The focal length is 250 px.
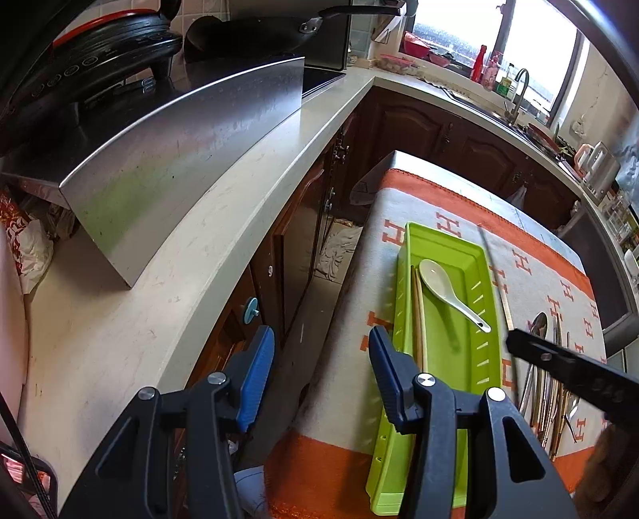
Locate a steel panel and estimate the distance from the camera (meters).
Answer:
(179,159), 0.142 meters

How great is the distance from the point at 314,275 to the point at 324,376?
795mm

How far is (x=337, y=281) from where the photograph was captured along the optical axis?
3.316 ft

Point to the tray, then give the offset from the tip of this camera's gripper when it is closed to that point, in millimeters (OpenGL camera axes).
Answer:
(493, 359), offset (181, -57, -62)

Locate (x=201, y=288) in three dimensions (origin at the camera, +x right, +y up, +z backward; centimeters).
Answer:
(-7.3, -1.1, -14.0)

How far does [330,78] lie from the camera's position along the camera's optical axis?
19.00 inches

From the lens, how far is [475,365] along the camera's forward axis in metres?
0.216

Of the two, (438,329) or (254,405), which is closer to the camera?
(254,405)

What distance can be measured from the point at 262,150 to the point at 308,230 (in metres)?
0.325

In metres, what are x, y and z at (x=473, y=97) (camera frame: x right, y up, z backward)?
(0.870, 0.964, -0.903)

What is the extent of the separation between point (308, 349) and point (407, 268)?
66.8 centimetres

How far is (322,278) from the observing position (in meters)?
1.006

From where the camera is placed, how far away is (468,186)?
45.4cm

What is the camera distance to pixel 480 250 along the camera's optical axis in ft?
0.888

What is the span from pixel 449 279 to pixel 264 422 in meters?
0.699

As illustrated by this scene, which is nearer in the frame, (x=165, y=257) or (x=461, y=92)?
(x=165, y=257)

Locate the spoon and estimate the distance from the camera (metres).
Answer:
[443, 288], 0.266 metres

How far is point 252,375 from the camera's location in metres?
0.084

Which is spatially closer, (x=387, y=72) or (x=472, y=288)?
(x=472, y=288)

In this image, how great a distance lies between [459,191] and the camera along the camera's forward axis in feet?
1.418

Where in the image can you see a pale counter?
(179, 260)
